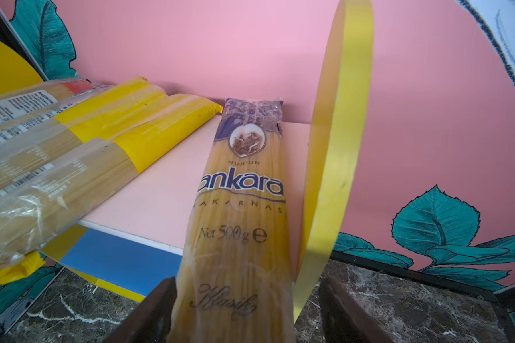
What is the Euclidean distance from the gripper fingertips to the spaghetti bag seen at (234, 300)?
8 mm from the fingertips.
